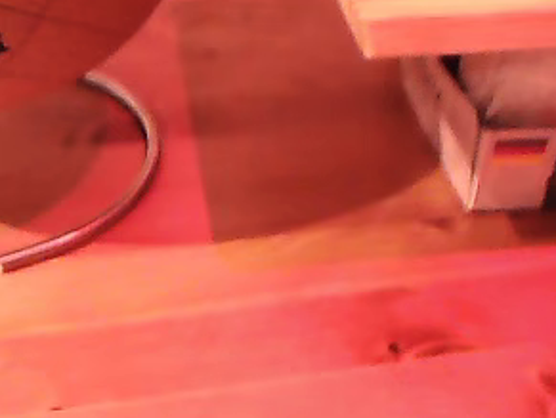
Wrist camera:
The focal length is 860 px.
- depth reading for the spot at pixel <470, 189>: 460mm.
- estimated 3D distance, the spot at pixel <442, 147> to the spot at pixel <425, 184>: 25mm.
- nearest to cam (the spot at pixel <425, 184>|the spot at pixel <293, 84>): The spot at pixel <425, 184>.
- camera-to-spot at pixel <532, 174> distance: 454mm.
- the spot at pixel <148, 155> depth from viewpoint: 500mm.
